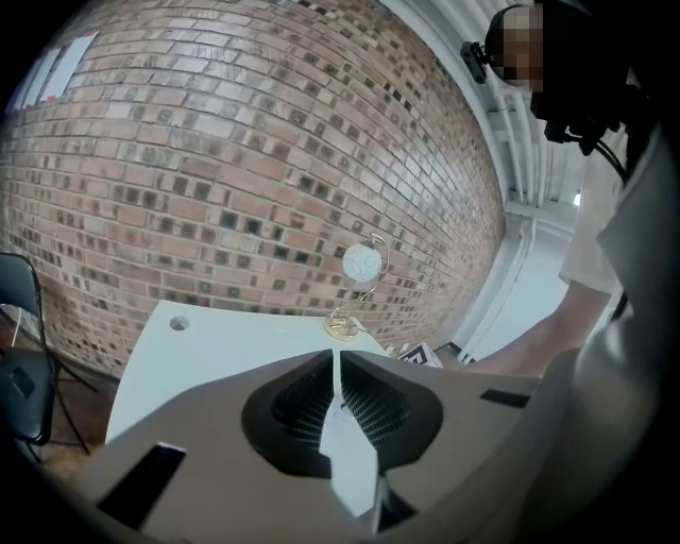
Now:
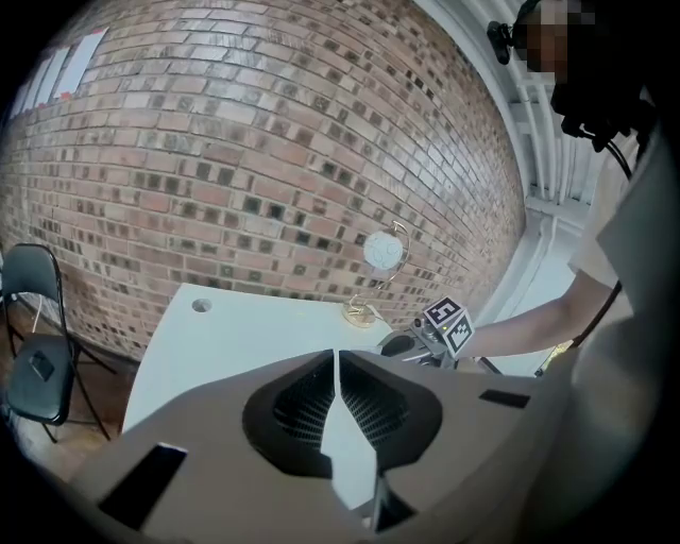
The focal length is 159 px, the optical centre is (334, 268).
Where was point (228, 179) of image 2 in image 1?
[205, 193]
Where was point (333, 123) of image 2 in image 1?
[310, 137]
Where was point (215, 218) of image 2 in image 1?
[192, 233]
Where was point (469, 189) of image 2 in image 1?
[447, 198]
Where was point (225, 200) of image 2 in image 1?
[202, 215]
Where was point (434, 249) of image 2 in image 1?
[414, 258]
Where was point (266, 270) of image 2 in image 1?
[244, 286]
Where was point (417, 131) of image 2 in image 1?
[394, 143]
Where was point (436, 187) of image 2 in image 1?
[414, 198]
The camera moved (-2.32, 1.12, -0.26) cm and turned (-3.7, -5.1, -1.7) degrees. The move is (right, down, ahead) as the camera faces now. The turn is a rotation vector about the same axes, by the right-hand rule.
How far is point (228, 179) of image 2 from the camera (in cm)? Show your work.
Same point in image 1: (205, 193)
Lens distortion: too large to triangulate
Depth: about 37.6 cm
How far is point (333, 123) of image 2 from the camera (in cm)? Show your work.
Same point in image 1: (310, 137)
Lens distortion: too large to triangulate
Depth: about 39.7 cm
